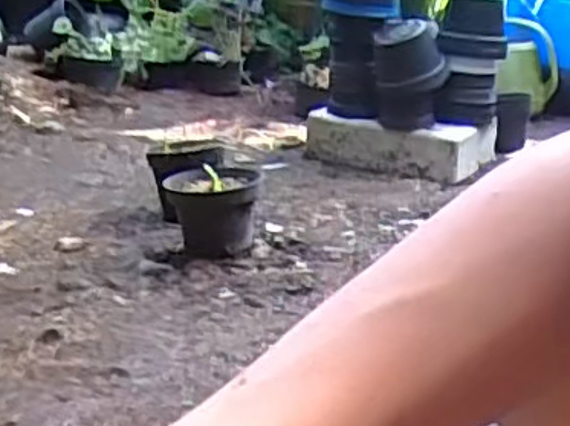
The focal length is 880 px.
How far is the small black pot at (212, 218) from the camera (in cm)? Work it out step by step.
Endpoints: (162, 182), (262, 182)
True size ~ 14.7 cm
Size in pixels = 262 - 162 = 100 px
Distance = focal length * true size / size in pixels = 880 * 14.7 / 100 = 129.4 cm
